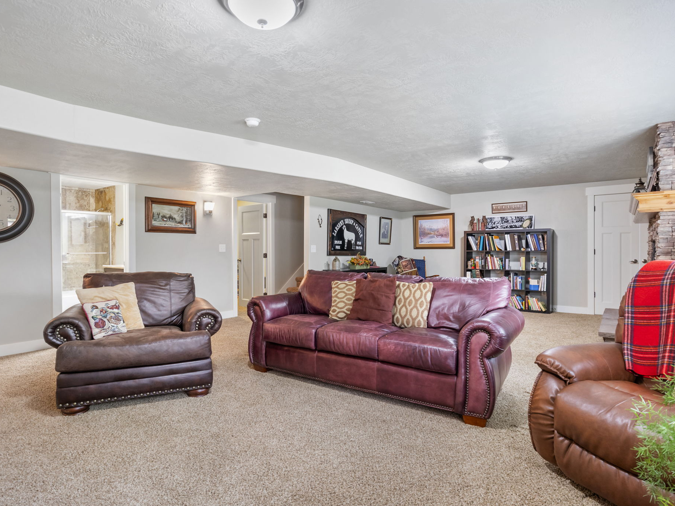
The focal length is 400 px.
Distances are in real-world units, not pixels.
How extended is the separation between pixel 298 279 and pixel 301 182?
180cm

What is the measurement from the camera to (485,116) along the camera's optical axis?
3.48m

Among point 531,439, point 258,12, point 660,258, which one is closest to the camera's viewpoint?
point 258,12

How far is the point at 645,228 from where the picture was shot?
20.5 ft

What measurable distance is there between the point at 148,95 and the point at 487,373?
119 inches

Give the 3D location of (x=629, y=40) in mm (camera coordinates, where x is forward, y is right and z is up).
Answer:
(2270, 1623, 1182)

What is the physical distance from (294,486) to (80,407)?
1.68 m

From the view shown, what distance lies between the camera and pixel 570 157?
4959 mm

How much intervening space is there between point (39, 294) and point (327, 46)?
417 cm

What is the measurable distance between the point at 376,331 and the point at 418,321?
0.40 m

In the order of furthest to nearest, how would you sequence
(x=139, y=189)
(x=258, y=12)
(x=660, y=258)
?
1. (x=139, y=189)
2. (x=660, y=258)
3. (x=258, y=12)

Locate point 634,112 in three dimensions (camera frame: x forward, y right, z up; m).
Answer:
(3.40, 2.47, 1.17)

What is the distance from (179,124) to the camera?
3573mm

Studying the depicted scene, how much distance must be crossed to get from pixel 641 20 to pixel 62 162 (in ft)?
14.9

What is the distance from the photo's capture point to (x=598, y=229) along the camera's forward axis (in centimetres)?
662

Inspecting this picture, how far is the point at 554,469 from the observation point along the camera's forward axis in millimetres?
1992

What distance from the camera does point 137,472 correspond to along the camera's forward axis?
1921mm

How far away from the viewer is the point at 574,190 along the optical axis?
6.87 meters

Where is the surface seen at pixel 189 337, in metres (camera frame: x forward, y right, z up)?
(2.87, -1.08, -0.61)

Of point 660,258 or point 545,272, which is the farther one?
point 545,272

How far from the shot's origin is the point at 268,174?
14.5 feet

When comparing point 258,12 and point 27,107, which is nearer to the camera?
point 258,12

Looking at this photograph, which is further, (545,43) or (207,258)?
(207,258)
